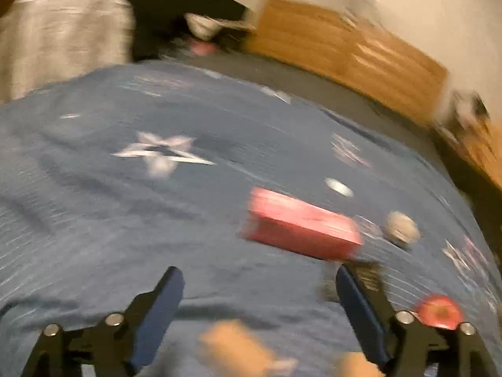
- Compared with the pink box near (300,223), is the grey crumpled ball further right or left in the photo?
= right
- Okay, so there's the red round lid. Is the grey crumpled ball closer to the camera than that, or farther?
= farther
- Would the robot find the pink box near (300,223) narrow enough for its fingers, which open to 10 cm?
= yes
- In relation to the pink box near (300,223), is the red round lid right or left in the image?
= right
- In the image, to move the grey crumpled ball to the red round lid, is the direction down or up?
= down
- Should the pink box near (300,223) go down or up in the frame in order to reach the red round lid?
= down
